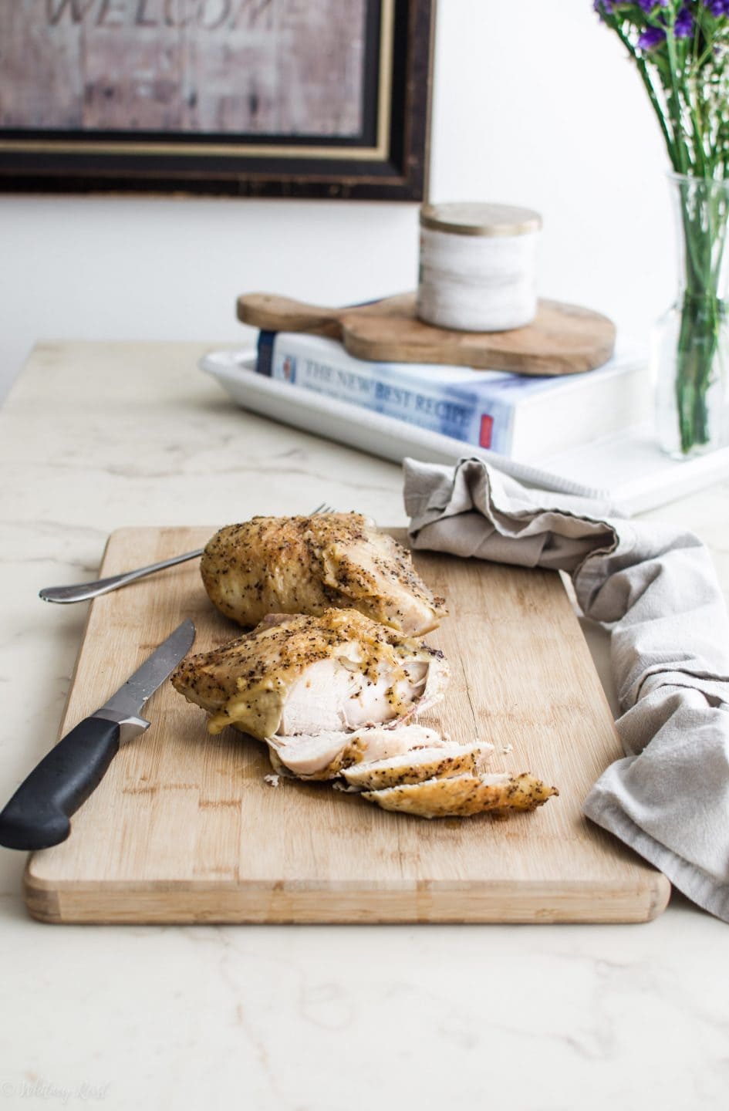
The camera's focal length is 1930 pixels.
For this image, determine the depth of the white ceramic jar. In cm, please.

141.0 cm

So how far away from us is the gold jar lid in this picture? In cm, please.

142.7 cm

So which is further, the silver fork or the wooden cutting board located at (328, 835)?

the silver fork

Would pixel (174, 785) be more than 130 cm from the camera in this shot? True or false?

false

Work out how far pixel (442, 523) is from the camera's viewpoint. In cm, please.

118.9 cm

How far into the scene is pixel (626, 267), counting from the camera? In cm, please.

188.2 cm

